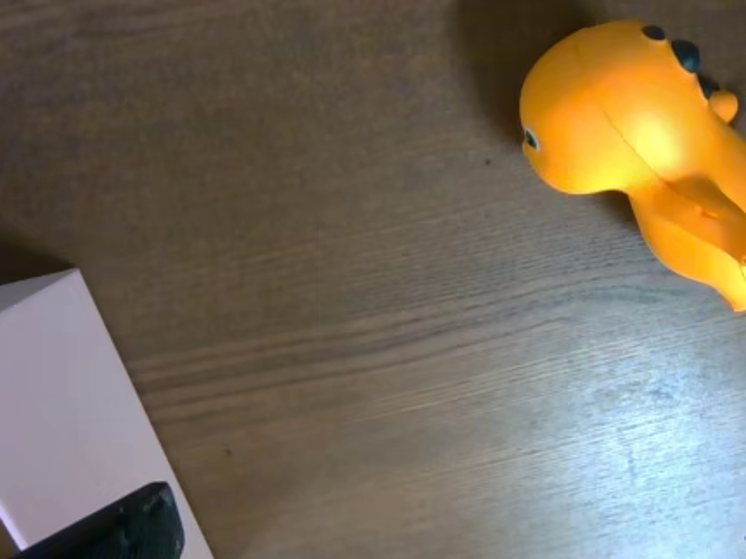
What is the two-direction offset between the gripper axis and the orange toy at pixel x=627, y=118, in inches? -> 2.4 in right / 2.0 in up
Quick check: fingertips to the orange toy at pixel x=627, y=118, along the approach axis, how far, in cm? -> 14.0 cm
